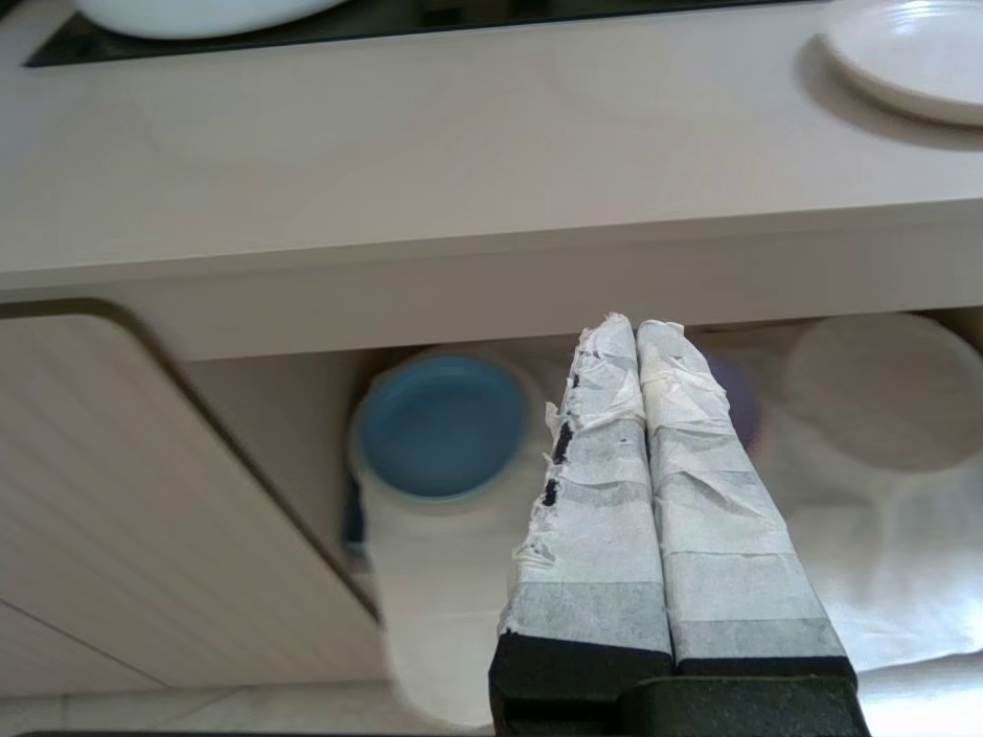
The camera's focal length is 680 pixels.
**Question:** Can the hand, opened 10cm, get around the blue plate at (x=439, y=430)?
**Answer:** nope

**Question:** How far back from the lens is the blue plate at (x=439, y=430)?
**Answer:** 0.835m

